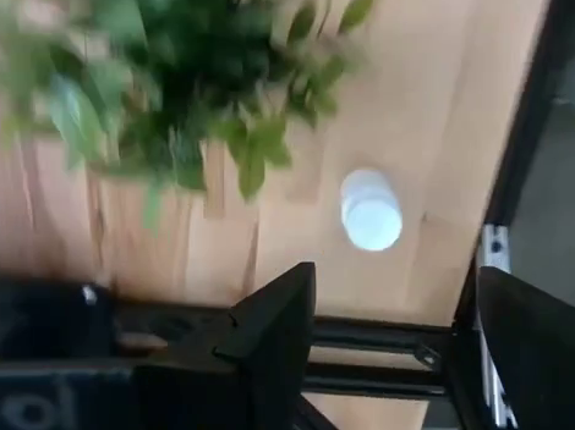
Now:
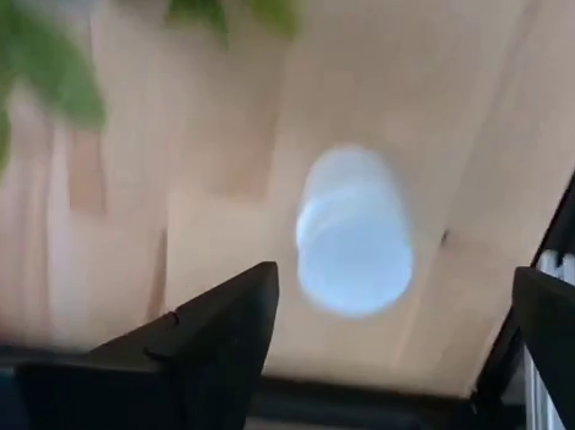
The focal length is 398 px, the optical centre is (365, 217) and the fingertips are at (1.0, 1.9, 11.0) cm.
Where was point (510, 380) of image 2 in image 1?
[474, 320]
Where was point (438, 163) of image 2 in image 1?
[415, 174]
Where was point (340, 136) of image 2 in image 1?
[360, 162]
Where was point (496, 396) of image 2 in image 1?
[467, 327]
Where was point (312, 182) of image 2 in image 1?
[345, 189]
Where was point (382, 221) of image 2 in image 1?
[386, 204]
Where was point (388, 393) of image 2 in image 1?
[399, 323]
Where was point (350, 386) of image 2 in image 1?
[373, 321]
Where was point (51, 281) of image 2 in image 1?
[188, 257]
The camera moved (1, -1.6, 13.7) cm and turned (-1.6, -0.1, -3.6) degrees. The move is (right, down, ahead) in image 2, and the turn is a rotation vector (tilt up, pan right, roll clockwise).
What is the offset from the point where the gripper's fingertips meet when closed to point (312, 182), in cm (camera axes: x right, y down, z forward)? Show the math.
Same point in image 1: (345, 189)
Lens distortion: small
With the camera's turn undone = (345, 189) rotated by (1.6, 0.1, 3.6) degrees = (348, 177)
Shift in x = 348 - 312 = 36 px
Pixels from centre = 348 - 365 = -17 px
Depth = (focal length * move right - pixels from centre * move ahead) / shift = (398 * 1 - (-17) * 13.7) / 36 = (398 - (-232.9)) / 36 = 630.9 / 36 = 17.5 cm
Right of the camera = (x - centre x) * depth / focal length = (312 - 365) * 17.5 / 398 = -2.3 cm
Down from the camera = (y - centre y) * depth / focal length = (182 - 217) * 17.5 / 398 = -1.5 cm
Offset = (right, down, depth) - fingertips = (-2.3, -1.5, 17.5) - (1.0, 1.9, 11.0) = (-3.3, -3.4, 6.5) cm
Between the fingers? no
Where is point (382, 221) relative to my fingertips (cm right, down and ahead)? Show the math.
Same point in image 1: (386, 204)
Lens distortion: small
With the camera's turn undone = (386, 204) rotated by (1.6, 0.1, 3.6) degrees = (388, 194)
Shift in y = 194 - 221 = -27 px
Pixels from centre = 194 - 217 = -23 px
Depth = (focal length * move down - pixels from centre * move ahead) / shift = (398 * (-1.6) - (-23) * 13.7) / (-27) = (-636.8 - (-315.1)) / (-27) = -321.7 / (-27) = 11.9 cm
Right of the camera = (x - centre x) * depth / focal length = (382 - 365) * 11.9 / 398 = 0.5 cm
Down from the camera = (y - centre y) * depth / focal length = (221 - 217) * 11.9 / 398 = 0.1 cm
Offset = (right, down, depth) - fingertips = (0.5, 0.1, 11.9) - (1.0, 1.9, 11.0) = (-0.5, -1.8, 0.9) cm
Between the fingers? maybe
